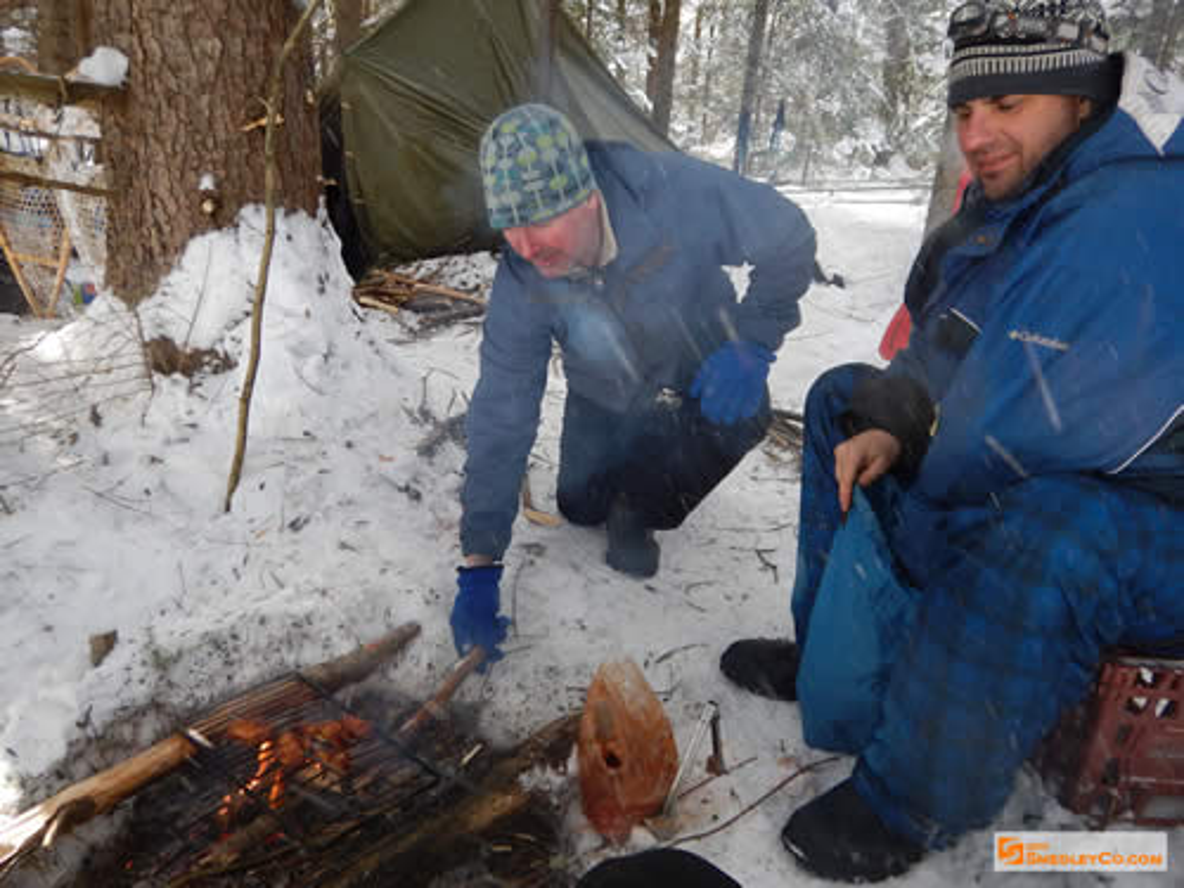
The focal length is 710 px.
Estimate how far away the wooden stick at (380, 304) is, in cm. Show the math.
Edges: (357, 299), (399, 310)
Actual size ~ 36.9 cm
Size in the image = sqrt((399 - 357)**2 + (310 - 299)**2) = 43 px
Distance = focal length * actual size / size in the image = 710 * 36.9 / 43 = 609.3 cm
